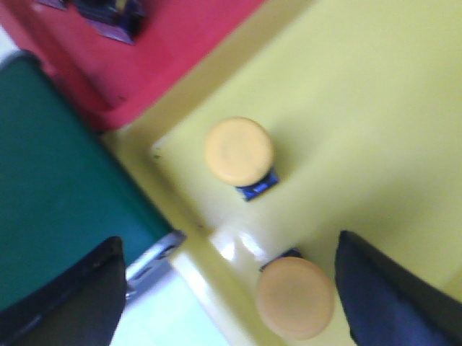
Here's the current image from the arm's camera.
Question: Judging by the image, how wide do you think the yellow button at (240, 151) is?
Answer: around 3.7 cm

Question: Work out how far the red tray at (111, 78) is from the camera's viewpoint.
Answer: around 29.7 cm

Question: How far is the red tray at (111, 78) from the yellow button at (240, 151)?
Answer: around 16.1 cm

